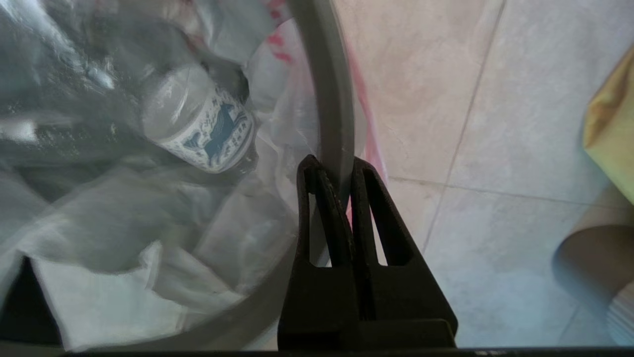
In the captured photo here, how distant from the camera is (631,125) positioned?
35.4 cm

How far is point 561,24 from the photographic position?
1.176ft

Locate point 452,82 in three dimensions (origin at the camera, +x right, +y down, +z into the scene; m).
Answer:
(0.161, -0.115, 0.377)

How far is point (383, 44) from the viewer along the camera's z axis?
0.356 metres

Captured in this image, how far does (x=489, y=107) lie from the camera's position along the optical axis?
0.391 m

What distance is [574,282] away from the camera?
0.450 metres

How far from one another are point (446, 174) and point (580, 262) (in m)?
0.237

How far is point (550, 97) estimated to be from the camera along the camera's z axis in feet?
1.282

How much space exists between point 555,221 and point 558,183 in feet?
0.206

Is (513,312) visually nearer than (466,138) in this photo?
No

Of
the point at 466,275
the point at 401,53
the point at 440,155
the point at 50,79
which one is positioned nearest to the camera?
the point at 50,79

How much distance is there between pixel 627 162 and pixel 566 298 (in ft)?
0.914

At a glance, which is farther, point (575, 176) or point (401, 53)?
point (575, 176)

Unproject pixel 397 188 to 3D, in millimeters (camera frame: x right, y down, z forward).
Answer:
(107, 13, 426)

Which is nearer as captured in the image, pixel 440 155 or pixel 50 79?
pixel 50 79

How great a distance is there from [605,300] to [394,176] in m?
0.314

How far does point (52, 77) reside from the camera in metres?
0.222

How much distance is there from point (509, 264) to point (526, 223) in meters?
0.074

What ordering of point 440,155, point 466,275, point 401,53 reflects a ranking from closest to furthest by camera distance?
point 401,53
point 440,155
point 466,275

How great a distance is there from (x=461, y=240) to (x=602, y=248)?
0.185 m

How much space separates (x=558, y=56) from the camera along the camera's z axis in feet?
1.222

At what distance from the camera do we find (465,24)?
0.353 m

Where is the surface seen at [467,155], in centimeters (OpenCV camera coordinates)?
(19.6, -2.9, 41.4)
